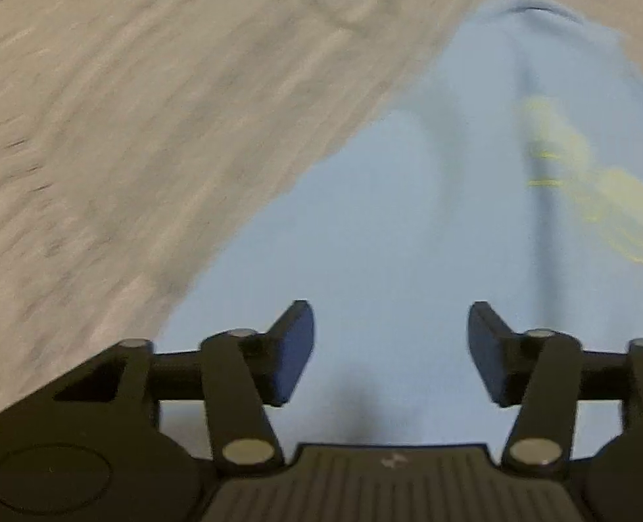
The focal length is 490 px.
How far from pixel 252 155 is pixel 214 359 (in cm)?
21.7

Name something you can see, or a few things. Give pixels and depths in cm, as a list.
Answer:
- grey-striped cover (139, 116): 29.2 cm

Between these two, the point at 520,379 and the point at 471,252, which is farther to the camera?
the point at 471,252

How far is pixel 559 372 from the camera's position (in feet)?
0.27

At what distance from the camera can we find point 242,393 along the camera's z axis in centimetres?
8.4

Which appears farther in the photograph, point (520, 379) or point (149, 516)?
point (520, 379)

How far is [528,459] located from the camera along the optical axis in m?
0.06

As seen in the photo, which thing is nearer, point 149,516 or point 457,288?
point 149,516

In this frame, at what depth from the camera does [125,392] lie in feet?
0.28

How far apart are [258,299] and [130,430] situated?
20.0cm

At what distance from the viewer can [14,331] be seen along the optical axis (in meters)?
0.24

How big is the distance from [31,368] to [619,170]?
0.42m

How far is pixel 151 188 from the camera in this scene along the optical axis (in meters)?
0.28

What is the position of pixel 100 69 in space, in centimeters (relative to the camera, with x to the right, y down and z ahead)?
(-15.4, -12.4, 29.3)

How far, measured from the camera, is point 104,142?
0.29 metres

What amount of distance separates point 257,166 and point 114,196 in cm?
9.1

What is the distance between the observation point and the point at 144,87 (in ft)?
0.97

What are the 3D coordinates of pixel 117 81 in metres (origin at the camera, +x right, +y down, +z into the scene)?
(-0.139, -0.114, 0.294)
